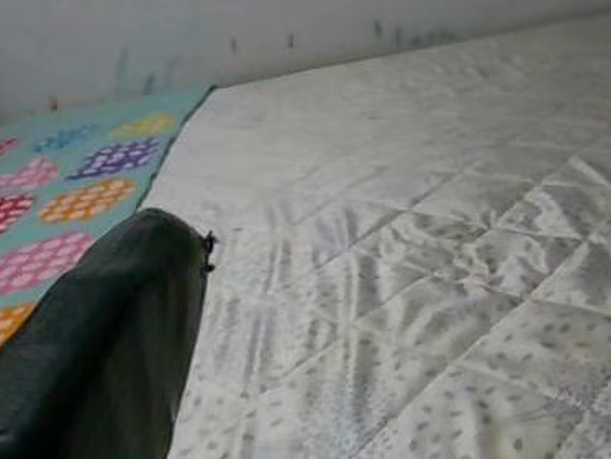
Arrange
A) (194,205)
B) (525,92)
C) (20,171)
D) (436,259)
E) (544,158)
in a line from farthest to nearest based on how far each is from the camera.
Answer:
(20,171) → (525,92) → (194,205) → (544,158) → (436,259)

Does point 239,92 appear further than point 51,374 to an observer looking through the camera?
Yes

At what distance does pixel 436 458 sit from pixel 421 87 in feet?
2.62

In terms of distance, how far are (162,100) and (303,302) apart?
897 mm

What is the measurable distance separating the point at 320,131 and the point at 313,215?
0.29 m

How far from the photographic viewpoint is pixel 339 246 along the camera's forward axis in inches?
25.07

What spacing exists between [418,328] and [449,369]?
0.181 ft

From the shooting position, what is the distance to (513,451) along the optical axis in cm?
36.3

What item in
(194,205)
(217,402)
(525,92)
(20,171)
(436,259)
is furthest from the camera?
(20,171)

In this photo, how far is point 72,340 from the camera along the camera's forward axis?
6.7 cm

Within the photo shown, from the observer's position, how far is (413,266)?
0.57 meters

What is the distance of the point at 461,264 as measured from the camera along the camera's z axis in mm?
554

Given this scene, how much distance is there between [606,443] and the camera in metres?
0.35

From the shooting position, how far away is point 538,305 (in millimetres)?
478

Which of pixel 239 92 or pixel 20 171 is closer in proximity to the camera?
pixel 20 171

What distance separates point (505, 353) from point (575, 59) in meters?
0.77

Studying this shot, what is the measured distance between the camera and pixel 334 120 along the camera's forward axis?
1.01m

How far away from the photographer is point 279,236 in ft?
2.25

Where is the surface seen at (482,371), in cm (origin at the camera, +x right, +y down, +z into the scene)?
(11.5, 9.2, 42.9)

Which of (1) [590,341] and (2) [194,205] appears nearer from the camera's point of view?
(1) [590,341]

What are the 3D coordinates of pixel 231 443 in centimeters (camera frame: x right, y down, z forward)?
(-4.5, 13.4, 42.8)

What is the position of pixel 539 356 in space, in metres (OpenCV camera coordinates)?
(0.153, 0.083, 0.428)

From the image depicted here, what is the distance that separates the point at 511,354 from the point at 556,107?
52.6cm
